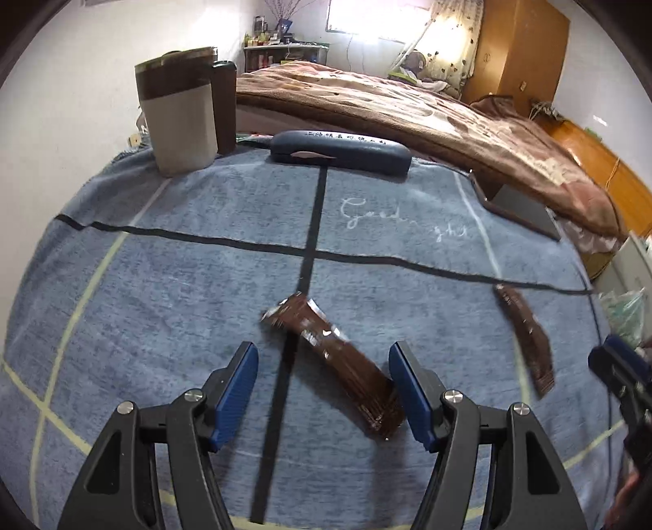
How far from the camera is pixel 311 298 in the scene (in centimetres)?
14.3

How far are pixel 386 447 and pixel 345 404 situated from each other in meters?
0.030

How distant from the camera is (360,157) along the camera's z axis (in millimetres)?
227

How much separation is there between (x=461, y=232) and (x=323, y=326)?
15.5 cm

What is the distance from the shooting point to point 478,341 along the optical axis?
0.439ft

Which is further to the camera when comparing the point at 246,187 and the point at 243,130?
the point at 243,130

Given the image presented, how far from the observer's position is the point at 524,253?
0.621 feet

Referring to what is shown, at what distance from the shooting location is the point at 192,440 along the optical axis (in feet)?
0.174

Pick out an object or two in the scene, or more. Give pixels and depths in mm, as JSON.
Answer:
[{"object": "dark blue case", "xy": [340, 153], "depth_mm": 226}, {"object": "brown-and-cream mug", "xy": [179, 118], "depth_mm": 164}]

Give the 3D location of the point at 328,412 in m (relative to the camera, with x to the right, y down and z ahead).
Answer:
(0.003, 0.061, 0.106)

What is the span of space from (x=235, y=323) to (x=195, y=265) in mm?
52

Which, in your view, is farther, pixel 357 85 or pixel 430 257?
pixel 357 85

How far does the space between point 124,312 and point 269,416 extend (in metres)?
0.109

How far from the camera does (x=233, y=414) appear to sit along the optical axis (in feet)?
0.259

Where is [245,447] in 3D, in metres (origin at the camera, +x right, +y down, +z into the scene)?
(-0.035, 0.075, 0.091)

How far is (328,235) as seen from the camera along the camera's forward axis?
174 millimetres

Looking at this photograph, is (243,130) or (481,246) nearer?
(481,246)

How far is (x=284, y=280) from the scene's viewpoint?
148 millimetres
